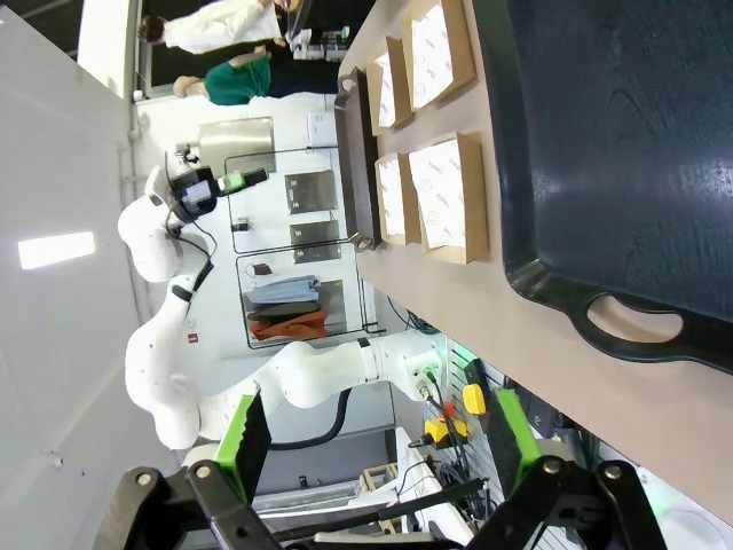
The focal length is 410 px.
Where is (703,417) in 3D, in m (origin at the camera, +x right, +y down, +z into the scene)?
(0.210, 0.083, 0.188)

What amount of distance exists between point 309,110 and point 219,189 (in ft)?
13.36

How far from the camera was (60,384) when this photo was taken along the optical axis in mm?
2211

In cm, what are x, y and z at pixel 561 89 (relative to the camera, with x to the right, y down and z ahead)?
(15.1, -15.1, 27.4)

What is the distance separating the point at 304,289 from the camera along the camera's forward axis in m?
4.48

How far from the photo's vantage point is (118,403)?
307.2 centimetres

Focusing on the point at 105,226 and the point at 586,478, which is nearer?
the point at 586,478

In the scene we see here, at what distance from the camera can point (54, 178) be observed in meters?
2.40

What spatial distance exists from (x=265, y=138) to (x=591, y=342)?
15.052 ft

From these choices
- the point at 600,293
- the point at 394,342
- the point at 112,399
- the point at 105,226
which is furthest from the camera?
the point at 105,226

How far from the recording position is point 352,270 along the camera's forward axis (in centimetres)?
454.3

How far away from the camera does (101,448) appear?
100.78 inches

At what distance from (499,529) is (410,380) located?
0.95m

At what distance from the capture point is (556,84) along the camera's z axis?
10.98 inches

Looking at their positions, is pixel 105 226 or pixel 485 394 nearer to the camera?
pixel 485 394

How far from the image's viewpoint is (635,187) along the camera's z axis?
22.7 centimetres

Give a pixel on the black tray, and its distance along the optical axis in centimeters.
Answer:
(617, 136), 23.2 centimeters

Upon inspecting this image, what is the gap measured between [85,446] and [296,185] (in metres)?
3.29
